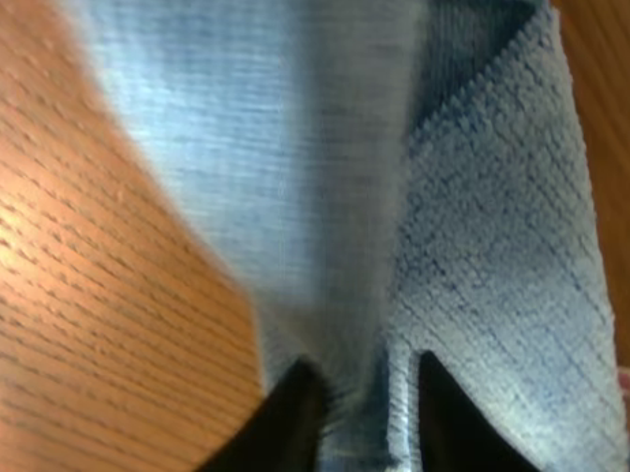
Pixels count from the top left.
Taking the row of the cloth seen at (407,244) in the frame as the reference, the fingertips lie below it.
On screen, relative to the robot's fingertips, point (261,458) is lower.
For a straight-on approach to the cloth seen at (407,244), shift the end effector 1.3 cm to the right and 1.1 cm up.
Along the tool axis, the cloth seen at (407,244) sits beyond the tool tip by 4.5 cm.
